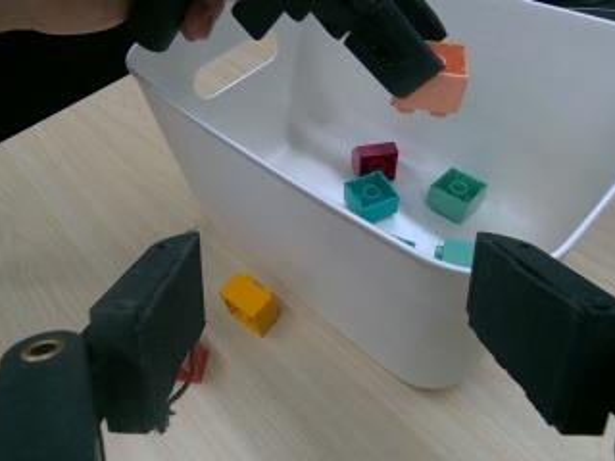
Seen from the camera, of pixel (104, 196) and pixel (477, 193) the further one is pixel (104, 196).
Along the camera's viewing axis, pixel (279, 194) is 18.5 cm out.
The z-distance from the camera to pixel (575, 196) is 26.2 cm.
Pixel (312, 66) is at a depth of 36.0 cm.
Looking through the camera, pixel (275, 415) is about 25.3 cm away.
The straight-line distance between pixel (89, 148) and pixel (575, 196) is 43.6 cm.
